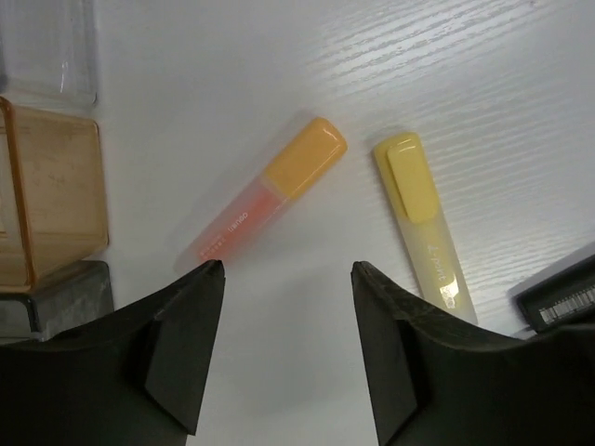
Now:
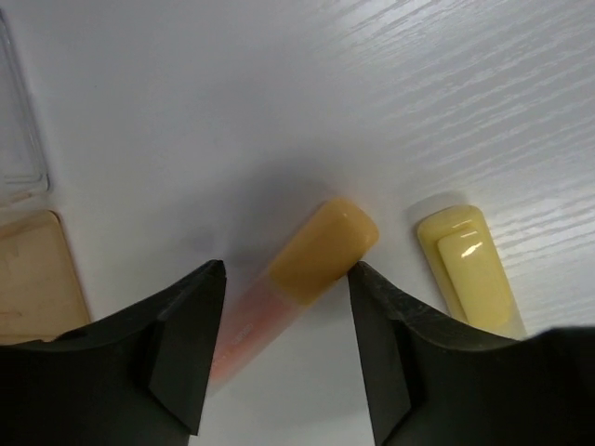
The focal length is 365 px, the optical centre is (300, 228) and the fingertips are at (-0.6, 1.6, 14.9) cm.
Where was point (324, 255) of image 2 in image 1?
[309, 158]
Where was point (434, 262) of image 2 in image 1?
[384, 169]
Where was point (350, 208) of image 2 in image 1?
[328, 125]
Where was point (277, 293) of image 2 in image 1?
[270, 188]
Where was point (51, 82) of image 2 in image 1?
[113, 22]
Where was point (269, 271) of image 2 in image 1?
[264, 171]
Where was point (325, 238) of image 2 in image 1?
[310, 146]
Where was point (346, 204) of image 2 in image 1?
[325, 122]
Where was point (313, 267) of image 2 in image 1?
[300, 167]
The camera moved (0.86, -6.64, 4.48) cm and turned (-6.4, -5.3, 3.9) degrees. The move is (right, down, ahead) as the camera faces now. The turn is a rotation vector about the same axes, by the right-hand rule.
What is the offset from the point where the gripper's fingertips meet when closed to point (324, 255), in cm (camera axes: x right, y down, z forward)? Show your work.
In image 1: (309, 158)
Lens distortion: small
Corrected for the turn = (309, 158) rotated by (6.4, 5.3, -3.9) degrees = (337, 112)
Parallax in y = 112 − 255 = -143 px
Pixels from centre = 112 − 228 = -116 px
Depth = (focal length × move down − pixels from centre × move ahead) / parallax = (365 × (-6.64) − (-116) × 4.48) / (-143) = (-2423.6 − (-519.68)) / (-143) = -1903.92 / (-143) = 13.3 cm
Right of the camera = (x − centre x) × depth / focal length = (324 − 300) × 13.3 / 365 = 0.9 cm
Down from the camera = (y − centre y) × depth / focal length = (255 − 228) × 13.3 / 365 = 1.0 cm
Offset = (right, down, depth) − fingertips = (0.9, 1.0, 13.3) − (-0.6, 1.6, 14.9) = (1.5, -0.6, -1.6) cm
If I closed now, would that point be between the fingertips? maybe
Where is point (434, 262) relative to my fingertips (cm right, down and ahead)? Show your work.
In image 1: (384, 169)
Lens distortion: small
Corrected for the turn = (384, 169) rotated by (6.4, 5.3, -3.9) degrees = (417, 117)
Parallax in y = 117 − 262 = -145 px
Pixels from centre = 117 − 228 = -111 px
Depth = (focal length × move down − pixels from centre × move ahead) / parallax = (365 × (-6.64) − (-111) × 4.48) / (-145) = (-2423.6 − (-497.28)) / (-145) = -1926.32 / (-145) = 13.3 cm
Right of the camera = (x − centre x) × depth / focal length = (434 − 300) × 13.3 / 365 = 4.9 cm
Down from the camera = (y − centre y) × depth / focal length = (262 − 228) × 13.3 / 365 = 1.2 cm
Offset = (right, down, depth) − fingertips = (4.9, 1.2, 13.3) − (-0.6, 1.6, 14.9) = (5.5, -0.4, -1.6) cm
If I closed now, would that point be between the fingertips? no
